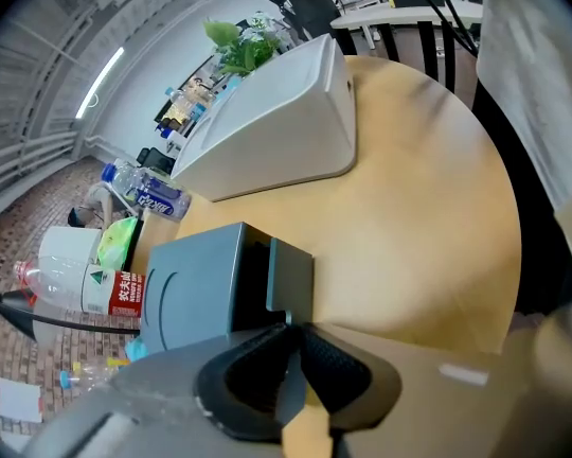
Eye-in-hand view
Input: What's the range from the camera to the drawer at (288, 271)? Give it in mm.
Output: Close to 114 millimetres.
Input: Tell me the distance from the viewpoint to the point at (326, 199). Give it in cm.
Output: Looks like 14.1 centimetres.
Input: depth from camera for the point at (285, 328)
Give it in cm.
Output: The camera is 9.5 centimetres from the point at (285, 328).
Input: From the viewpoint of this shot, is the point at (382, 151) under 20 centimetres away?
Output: yes
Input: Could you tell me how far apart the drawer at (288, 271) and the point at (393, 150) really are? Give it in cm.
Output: The distance is about 13.7 centimetres.
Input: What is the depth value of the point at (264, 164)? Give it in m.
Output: 0.158 metres, roughly.
